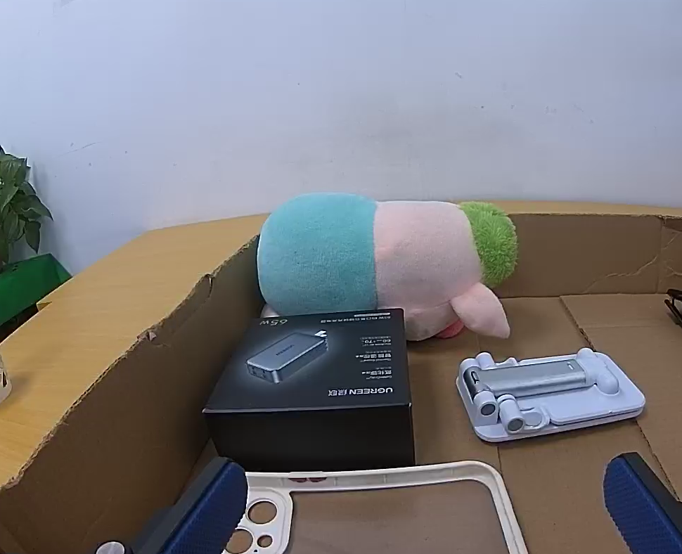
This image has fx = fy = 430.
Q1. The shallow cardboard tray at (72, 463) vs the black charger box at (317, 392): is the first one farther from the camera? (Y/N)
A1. N

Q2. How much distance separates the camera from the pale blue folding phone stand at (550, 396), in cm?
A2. 20.9

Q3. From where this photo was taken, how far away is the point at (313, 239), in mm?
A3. 284

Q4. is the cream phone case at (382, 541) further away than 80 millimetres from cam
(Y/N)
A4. Y

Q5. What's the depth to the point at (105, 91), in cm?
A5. 83.1

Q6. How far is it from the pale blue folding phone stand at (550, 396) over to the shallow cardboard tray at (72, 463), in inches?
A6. 9.2

